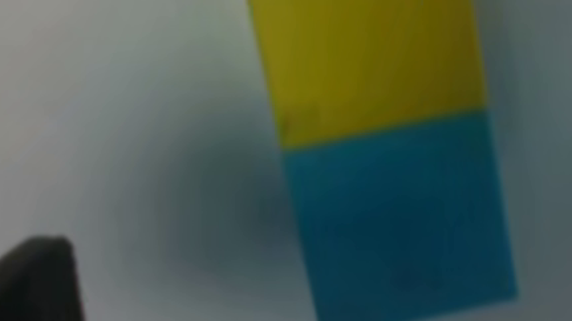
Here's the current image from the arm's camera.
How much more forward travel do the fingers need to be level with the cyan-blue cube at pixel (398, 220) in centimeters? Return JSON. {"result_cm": 3.5}
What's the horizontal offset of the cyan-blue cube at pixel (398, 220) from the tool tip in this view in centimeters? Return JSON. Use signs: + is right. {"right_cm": 1.0}
